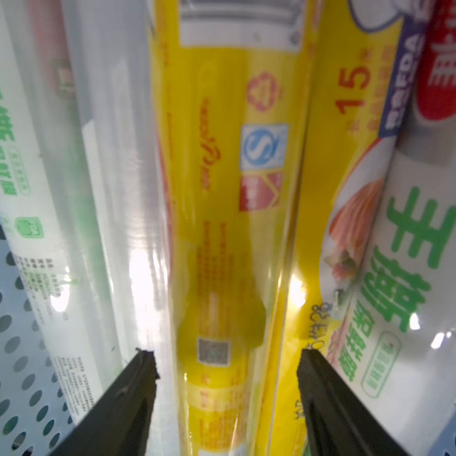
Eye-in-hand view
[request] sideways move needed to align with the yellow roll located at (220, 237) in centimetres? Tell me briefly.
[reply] Maybe 0.4 cm to the left.
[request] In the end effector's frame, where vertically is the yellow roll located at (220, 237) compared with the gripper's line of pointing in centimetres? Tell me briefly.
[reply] Nudge it 5.4 cm up.
